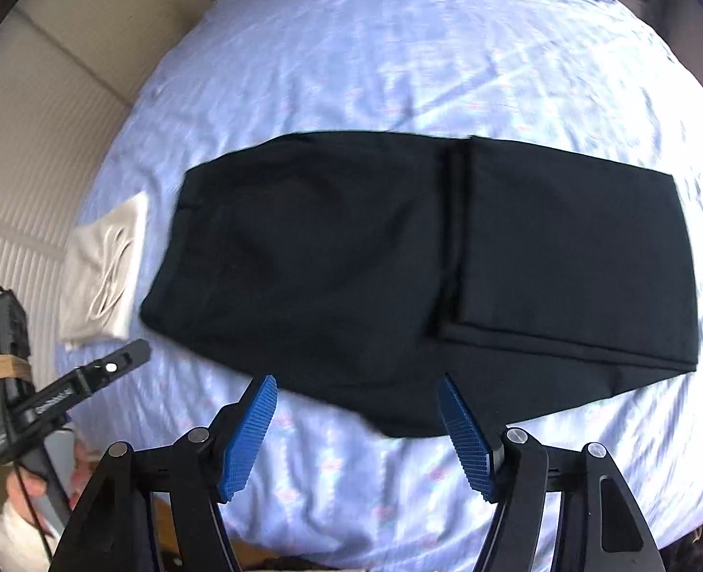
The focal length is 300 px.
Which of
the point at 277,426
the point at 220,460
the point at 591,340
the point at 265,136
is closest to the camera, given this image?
the point at 220,460

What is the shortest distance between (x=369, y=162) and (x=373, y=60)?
8.12 inches

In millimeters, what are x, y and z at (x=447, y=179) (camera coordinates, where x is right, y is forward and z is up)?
(92, 266, 103)

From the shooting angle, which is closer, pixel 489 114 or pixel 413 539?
pixel 413 539

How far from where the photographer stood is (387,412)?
230 mm

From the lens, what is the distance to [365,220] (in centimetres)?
27.5

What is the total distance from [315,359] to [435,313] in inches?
4.22

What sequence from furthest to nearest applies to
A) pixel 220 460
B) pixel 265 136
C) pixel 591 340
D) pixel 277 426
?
pixel 265 136 > pixel 277 426 > pixel 591 340 > pixel 220 460

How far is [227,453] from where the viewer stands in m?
0.069

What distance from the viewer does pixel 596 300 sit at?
0.207m

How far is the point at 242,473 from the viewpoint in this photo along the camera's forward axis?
7.5 centimetres

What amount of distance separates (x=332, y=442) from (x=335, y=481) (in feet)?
0.143

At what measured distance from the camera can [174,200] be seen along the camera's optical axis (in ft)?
1.266

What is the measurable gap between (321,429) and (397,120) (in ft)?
1.115

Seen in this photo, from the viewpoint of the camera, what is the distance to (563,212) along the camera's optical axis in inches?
9.10

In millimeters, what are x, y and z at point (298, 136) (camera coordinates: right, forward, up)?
(-65, 330, 182)

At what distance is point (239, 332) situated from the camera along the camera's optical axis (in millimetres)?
273

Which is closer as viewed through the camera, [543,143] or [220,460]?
[220,460]

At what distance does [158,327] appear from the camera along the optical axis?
33.4 cm

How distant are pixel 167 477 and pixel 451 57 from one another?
494 mm

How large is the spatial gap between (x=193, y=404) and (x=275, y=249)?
0.220m

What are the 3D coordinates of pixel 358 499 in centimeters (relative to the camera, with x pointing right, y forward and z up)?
(0.6, 23.6, -20.6)
